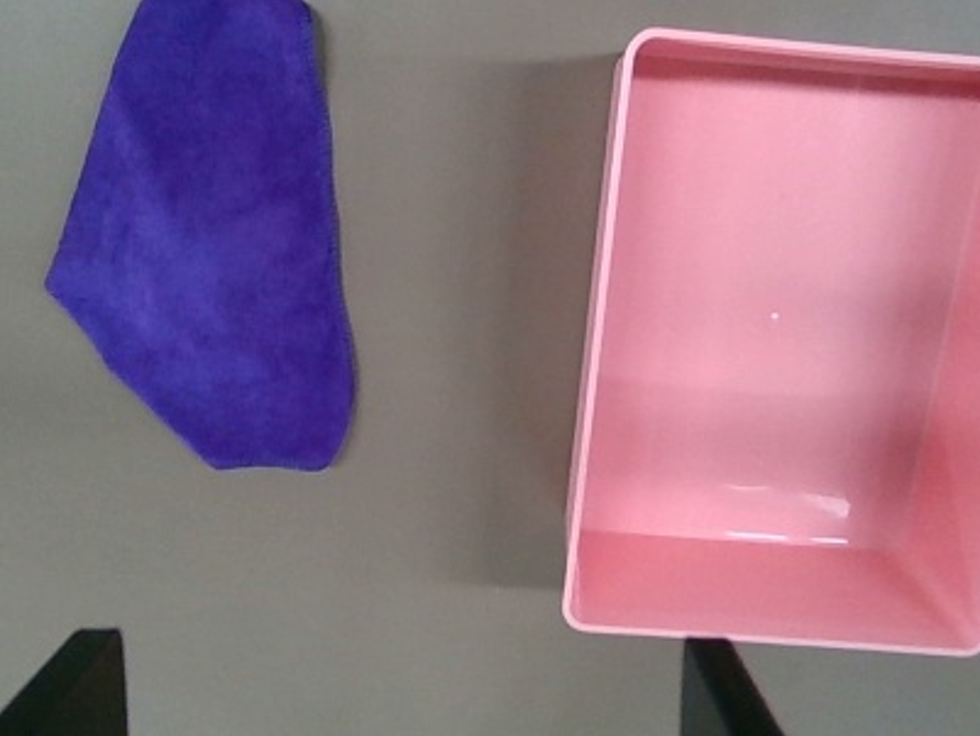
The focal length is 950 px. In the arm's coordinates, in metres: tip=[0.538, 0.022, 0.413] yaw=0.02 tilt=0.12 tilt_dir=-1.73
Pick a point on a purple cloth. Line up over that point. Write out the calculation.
Purple cloth: at (194, 267)
Where the gripper would land: (464, 248)
Offset right in the image ~ -0.160 m
Offset up in the image ~ -0.007 m
Image right, in the arm's axes = (cos(yaw), sin(yaw)) = (cos(0.02), sin(0.02)) = (1.000, 0.020)
Image up, in the arm's axes = (-sin(yaw), cos(yaw)) = (-0.020, 1.000)
Move = offset right * image right + offset up * image up = -0.160 * (1.000, 0.020) + (-0.007) * (-0.020, 1.000) = (-0.160, -0.010) m
Target = tip + move = (0.538, 0.022) + (-0.160, -0.010) = (0.378, 0.012) m
Length of the move = sqrt((-0.160)**2 + (-0.010)**2) = 0.160 m
Lined up already (within 0.02 m)? 0.160 >= 0.02, so no
